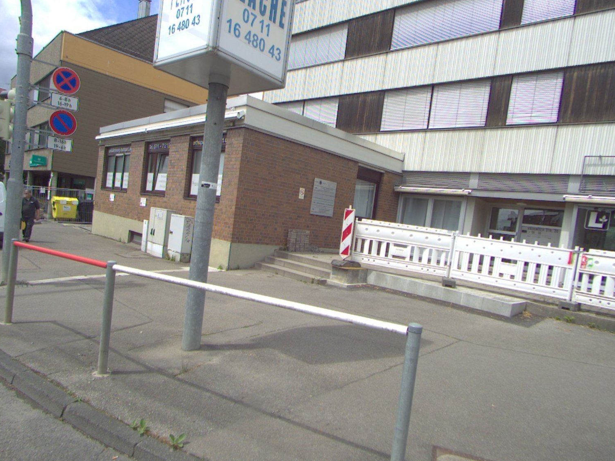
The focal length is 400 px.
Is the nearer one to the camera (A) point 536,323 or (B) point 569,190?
(A) point 536,323

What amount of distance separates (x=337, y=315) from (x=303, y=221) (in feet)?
18.9

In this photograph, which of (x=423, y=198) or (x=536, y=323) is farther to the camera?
(x=423, y=198)

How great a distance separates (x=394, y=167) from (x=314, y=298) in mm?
8677

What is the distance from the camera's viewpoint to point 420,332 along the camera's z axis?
5.87 meters

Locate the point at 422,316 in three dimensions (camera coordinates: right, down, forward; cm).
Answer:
(194, 140, 688)

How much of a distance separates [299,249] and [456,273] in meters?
4.43

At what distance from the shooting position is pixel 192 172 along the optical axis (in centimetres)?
1208

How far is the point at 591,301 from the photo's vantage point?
7575 mm

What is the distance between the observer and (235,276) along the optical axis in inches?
370

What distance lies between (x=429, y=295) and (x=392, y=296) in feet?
2.40

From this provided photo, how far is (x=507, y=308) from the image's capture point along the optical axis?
7.38 m

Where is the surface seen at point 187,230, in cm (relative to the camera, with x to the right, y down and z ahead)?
(-337, 1, 1121)

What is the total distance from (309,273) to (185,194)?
4.85m

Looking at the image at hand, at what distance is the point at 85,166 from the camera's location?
81.9 feet

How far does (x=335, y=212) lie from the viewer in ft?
42.3

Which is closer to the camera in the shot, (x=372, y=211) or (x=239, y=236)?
(x=239, y=236)

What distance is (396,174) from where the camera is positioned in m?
15.1

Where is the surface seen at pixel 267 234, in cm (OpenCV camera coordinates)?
(-108, 11, 1096)

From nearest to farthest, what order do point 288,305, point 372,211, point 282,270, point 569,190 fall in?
point 288,305, point 282,270, point 569,190, point 372,211

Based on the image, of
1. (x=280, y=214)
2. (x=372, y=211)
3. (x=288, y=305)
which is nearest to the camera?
(x=288, y=305)

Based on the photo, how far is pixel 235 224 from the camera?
1020 centimetres

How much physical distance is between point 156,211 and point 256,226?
3657mm
